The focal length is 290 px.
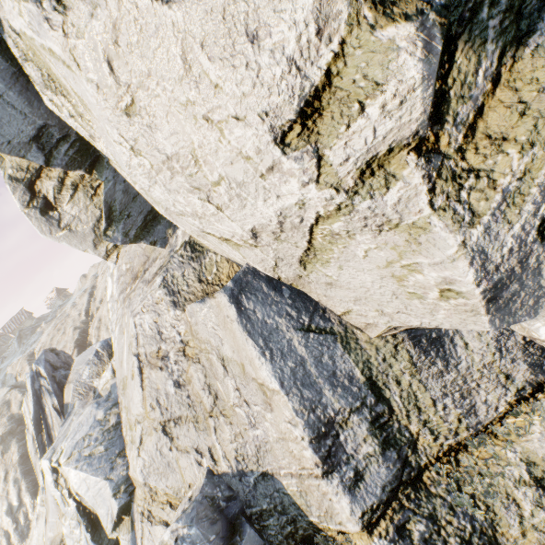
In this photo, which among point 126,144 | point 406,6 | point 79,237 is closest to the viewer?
point 406,6

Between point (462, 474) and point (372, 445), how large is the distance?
59.8 inches

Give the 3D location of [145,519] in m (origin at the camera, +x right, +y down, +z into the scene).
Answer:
(-3.82, 7.48, 8.88)

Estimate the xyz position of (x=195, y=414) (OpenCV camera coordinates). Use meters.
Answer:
(-2.06, 3.84, 7.93)

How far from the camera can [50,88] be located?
6267mm

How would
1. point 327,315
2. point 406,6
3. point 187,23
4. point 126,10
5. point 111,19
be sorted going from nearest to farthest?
point 406,6 < point 187,23 < point 126,10 < point 111,19 < point 327,315

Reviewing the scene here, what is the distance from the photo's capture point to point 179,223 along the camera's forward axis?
25.0ft

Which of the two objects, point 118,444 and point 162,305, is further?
point 118,444

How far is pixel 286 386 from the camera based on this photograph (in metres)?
5.83

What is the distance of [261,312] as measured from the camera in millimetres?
6228

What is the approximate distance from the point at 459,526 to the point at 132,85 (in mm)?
8634

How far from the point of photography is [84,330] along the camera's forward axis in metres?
32.2

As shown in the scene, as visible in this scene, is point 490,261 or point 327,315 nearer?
point 490,261

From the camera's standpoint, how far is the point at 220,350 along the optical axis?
709cm

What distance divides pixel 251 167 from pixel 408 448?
555 centimetres

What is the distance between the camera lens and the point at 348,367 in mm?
5721

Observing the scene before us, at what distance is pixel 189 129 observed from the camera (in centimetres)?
425

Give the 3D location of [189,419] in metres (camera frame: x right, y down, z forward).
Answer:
(-2.27, 4.02, 8.05)

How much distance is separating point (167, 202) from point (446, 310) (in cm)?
506

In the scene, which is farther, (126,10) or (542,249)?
(126,10)

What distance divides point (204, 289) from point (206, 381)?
8.01 feet

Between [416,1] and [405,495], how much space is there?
6.91 metres

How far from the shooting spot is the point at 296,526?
20.8 ft
